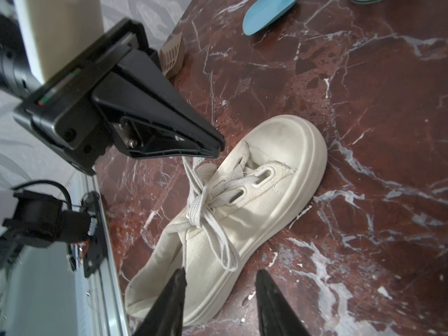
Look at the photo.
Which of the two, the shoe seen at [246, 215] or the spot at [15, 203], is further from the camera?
spot at [15, 203]
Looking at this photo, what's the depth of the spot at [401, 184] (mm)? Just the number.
165
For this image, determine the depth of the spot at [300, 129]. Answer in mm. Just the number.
179
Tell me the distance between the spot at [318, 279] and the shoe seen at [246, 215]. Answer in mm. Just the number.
85
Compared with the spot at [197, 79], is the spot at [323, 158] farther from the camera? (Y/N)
N
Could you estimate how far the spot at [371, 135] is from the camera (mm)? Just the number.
189
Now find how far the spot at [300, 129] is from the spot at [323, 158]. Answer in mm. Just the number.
36
